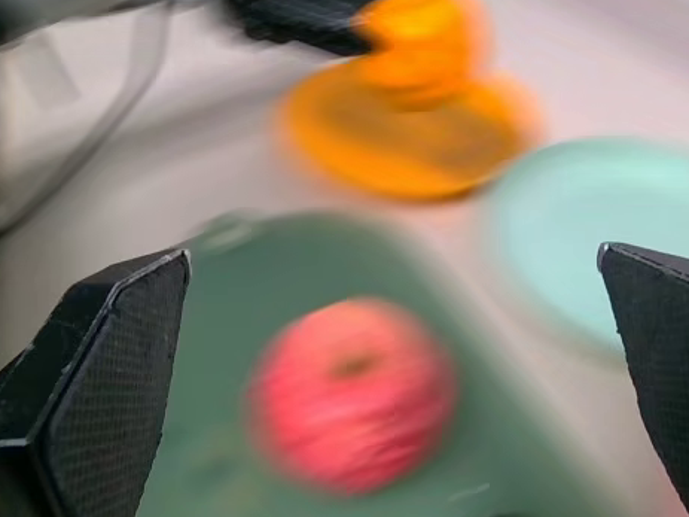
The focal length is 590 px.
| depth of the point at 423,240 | 377 mm |
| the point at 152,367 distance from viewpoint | 84 mm |
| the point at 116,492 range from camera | 70 mm |
